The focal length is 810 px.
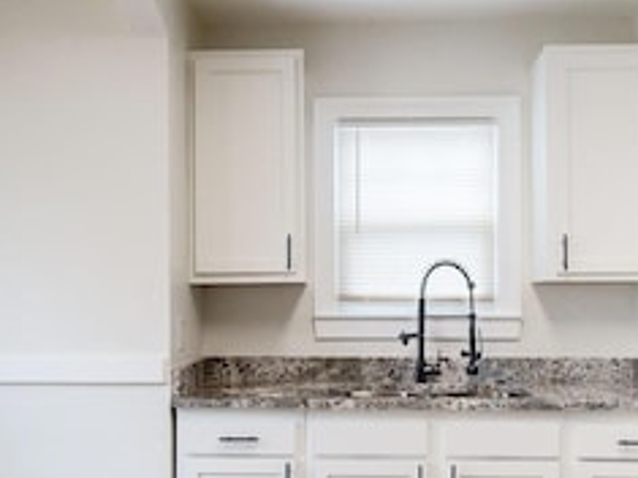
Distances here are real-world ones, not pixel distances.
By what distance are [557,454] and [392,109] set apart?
1.59 meters

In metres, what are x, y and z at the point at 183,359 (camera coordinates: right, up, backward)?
(-0.52, -0.47, -3.10)

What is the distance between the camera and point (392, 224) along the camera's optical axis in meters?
3.54

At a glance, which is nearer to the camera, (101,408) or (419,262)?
(101,408)

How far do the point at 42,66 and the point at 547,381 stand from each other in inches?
92.6

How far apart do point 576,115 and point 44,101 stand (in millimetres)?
1998

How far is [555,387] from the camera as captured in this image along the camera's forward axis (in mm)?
3353

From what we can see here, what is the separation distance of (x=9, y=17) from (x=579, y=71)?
2.14m

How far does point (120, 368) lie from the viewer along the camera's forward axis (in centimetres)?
285

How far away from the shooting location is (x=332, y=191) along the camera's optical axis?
139 inches

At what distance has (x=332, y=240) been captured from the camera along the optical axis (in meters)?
3.53

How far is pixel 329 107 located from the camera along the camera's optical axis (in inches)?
140

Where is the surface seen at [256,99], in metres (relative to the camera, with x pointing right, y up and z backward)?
(-0.25, 0.55, -3.25)

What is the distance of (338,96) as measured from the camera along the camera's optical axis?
3.56 metres

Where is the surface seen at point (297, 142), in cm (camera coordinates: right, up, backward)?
(-9, 38, -324)

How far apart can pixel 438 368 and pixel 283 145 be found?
1146 mm

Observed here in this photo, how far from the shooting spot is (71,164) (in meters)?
2.92

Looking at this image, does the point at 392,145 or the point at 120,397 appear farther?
the point at 392,145

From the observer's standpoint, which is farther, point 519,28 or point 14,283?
point 519,28

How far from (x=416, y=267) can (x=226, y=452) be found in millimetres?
1195

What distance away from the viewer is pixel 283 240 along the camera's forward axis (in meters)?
3.23
